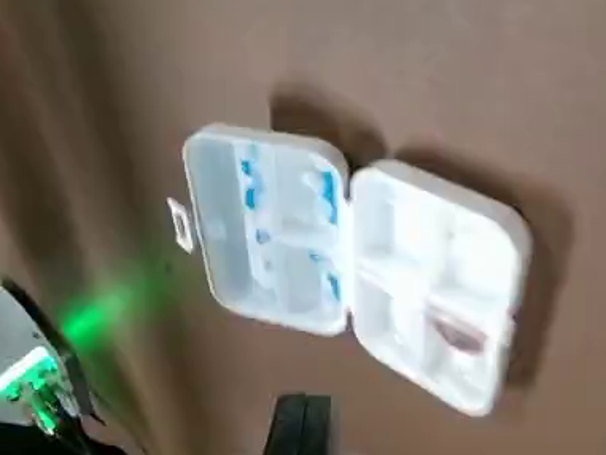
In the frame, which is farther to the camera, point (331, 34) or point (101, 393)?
point (101, 393)

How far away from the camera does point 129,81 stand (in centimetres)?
36.2

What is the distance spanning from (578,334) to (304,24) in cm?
16.3

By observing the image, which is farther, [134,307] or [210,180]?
[134,307]

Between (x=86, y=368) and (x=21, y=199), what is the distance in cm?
26.7

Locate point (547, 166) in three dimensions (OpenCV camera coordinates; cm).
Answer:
(8.3, -2.1, 20.4)

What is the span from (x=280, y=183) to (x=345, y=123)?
0.041 metres

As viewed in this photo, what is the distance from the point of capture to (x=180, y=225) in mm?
413

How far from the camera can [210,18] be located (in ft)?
0.931

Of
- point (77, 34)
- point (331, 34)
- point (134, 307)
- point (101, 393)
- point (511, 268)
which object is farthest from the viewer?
point (101, 393)

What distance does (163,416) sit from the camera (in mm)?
671

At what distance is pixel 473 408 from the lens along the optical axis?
269 mm

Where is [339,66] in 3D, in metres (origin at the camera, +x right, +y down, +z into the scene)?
(0.015, -0.065, 0.245)

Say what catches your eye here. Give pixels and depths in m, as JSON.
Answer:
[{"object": "box", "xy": [353, 268], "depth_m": 0.277}]

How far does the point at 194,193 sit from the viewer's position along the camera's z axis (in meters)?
0.302

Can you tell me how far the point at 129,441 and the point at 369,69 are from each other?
2.449ft

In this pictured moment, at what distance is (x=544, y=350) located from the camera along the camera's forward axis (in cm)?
24.9

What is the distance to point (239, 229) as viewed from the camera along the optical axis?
12.01 inches
